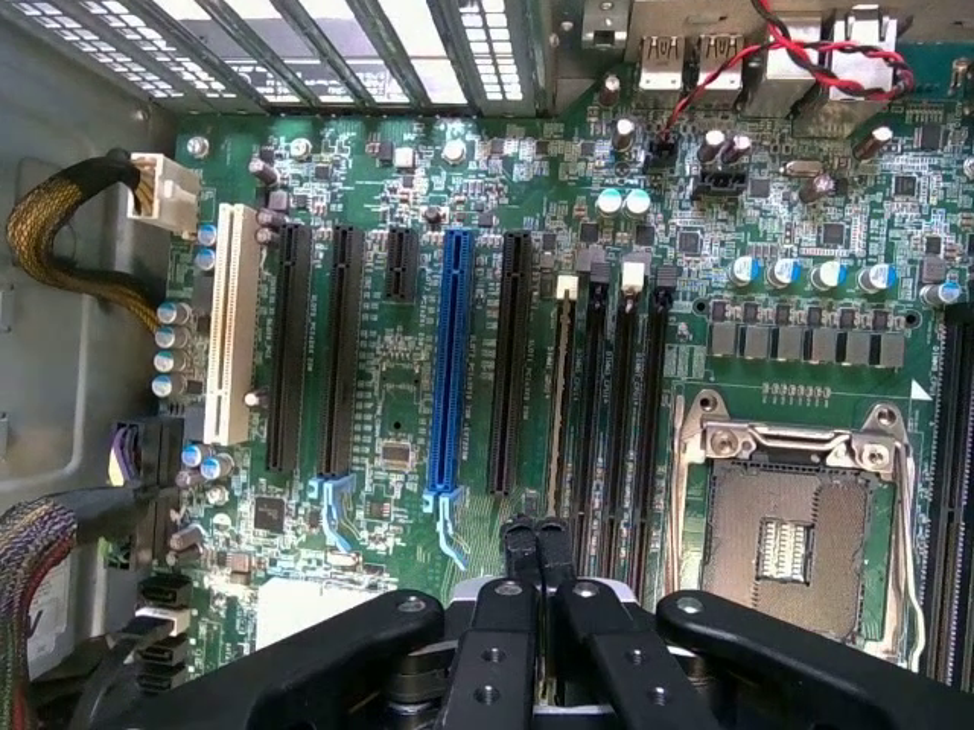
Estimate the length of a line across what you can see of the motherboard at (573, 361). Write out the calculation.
Real span: about 27.0 cm
Edges: (158, 366), (942, 358)
Span in pixels = sqrt((942 - 158)^2 + (366 - 358)^2) = 784 px
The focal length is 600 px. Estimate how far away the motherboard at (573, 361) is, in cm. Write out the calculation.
Distance from the camera = focal length * real span / span in pixels = 600 * 27.0 / 784 = 20.7 cm
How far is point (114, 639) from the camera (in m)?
0.227
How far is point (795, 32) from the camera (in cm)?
17.0
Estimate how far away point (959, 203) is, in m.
0.190
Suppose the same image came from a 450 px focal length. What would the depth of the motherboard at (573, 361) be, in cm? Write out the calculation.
Distance from the camera = focal length * real span / span in pixels = 450 * 27.0 / 784 = 15.5 cm
